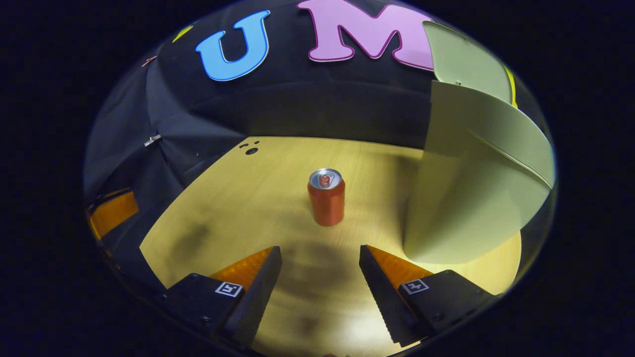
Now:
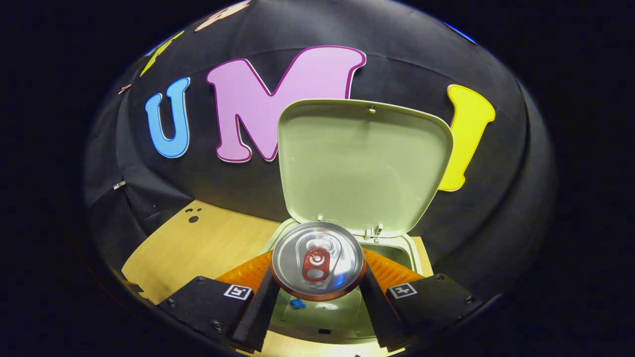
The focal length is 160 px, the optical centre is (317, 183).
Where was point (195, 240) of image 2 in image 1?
[257, 170]
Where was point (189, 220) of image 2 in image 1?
[246, 153]
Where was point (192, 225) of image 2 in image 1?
[251, 156]
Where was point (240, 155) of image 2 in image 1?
[341, 54]
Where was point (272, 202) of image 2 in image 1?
[365, 107]
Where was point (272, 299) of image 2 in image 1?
on the gripper
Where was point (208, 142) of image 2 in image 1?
[297, 47]
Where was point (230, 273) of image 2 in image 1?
on the gripper
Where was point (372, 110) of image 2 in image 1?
out of view
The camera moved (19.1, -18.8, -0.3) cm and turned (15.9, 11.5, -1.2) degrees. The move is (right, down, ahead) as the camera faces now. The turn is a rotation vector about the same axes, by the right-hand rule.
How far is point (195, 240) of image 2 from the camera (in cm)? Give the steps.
Match in image 1: (257, 170)
Lens distortion: too large to triangulate
Estimated depth ~ 46.4 cm
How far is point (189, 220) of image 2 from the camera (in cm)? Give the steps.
Match in image 1: (246, 153)
Lens distortion: too large to triangulate
Estimated depth ~ 56.9 cm
